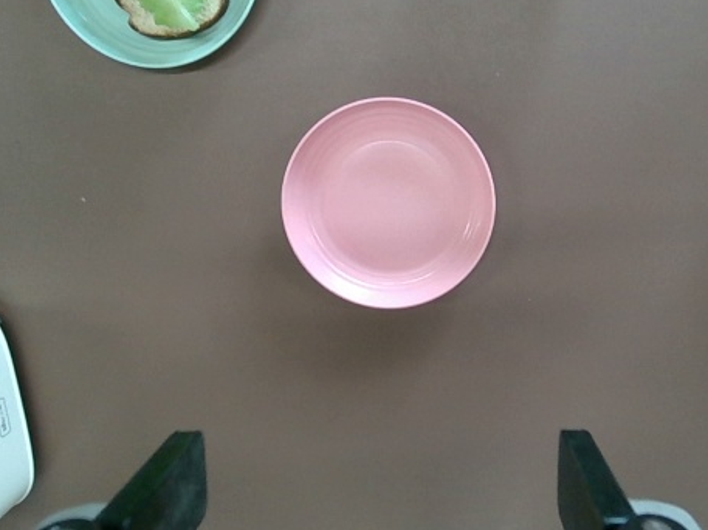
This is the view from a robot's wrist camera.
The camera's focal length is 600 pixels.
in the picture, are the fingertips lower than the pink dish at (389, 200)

yes

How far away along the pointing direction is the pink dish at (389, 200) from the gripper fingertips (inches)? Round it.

approx. 16 inches

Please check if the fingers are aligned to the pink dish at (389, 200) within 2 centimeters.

no

